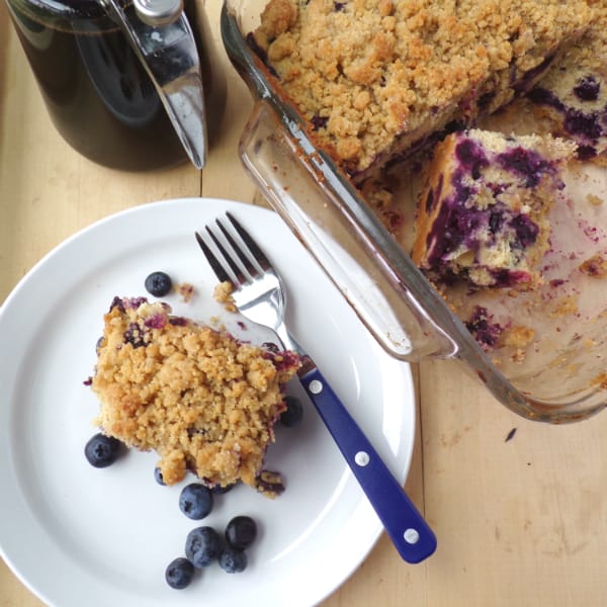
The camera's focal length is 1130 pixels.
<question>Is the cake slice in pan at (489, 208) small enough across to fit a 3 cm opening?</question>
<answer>no</answer>
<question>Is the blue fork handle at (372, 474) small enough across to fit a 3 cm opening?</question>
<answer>yes</answer>
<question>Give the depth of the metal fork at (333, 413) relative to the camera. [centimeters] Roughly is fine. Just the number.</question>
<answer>55</answer>
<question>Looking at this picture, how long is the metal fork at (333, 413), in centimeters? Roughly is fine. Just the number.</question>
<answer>19</answer>
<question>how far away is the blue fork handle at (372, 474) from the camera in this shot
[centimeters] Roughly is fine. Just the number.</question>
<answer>54</answer>
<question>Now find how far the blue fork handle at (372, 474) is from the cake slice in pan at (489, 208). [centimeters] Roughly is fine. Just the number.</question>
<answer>14</answer>
